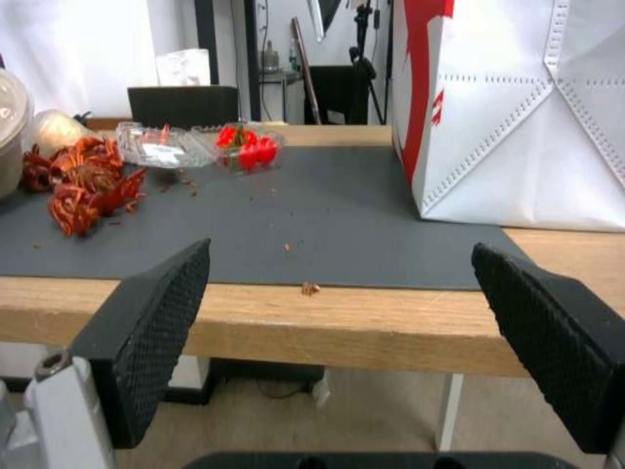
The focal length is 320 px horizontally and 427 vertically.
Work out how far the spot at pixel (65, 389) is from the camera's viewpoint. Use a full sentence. Relative to the camera, the spot at pixel (65, 389) sits at a depth of 6 centimetres.
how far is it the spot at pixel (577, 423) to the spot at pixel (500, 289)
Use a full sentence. The real-world distance between the spot at pixel (577, 423) and the spot at pixel (500, 289) is approximately 4 centimetres.
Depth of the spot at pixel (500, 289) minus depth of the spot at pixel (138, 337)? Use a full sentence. Compared with the spot at pixel (138, 337), the spot at pixel (500, 289) is farther from the lens by 3 centimetres.
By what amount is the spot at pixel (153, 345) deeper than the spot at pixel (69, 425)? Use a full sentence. Depth-wise, the spot at pixel (153, 345) exceeds the spot at pixel (69, 425) by 2 centimetres.
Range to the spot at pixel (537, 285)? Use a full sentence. Looking through the camera, the spot at pixel (537, 285) is about 9 centimetres away.
